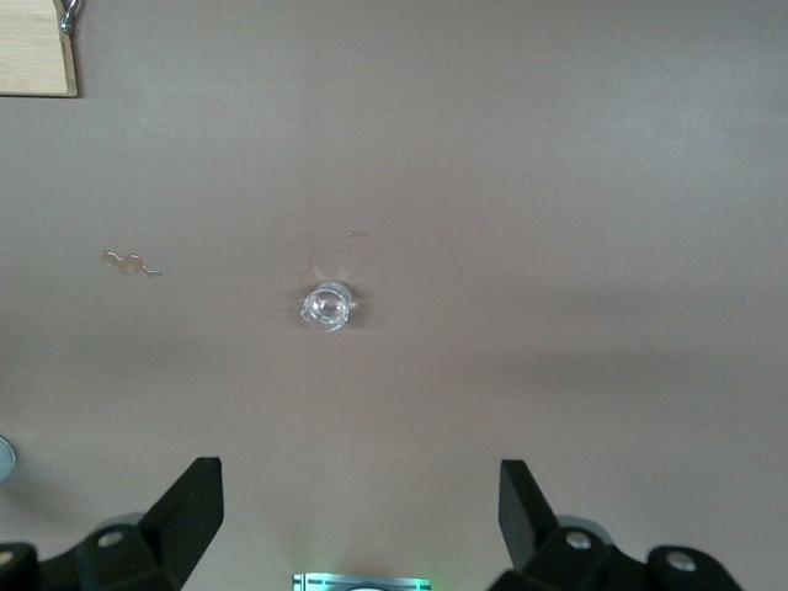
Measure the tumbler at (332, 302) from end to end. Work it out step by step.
Physical size ≈ 6.4 cm
Edge pixels: (311, 324), (348, 287)
Size in pixels = √((348 − 311)² + (324 − 287)²) = 52 px
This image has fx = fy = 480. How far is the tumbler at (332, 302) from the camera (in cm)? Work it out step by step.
Distance from the camera = focal length × physical size / size in pixels = 480 × 6.4 / 52 = 59.1 cm
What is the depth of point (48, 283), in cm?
57.2
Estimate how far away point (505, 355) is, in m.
0.588
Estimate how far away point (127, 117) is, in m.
0.522
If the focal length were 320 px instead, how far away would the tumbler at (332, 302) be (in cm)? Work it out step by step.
Distance from the camera = focal length × physical size / size in pixels = 320 × 6.4 / 52 = 39.4 cm
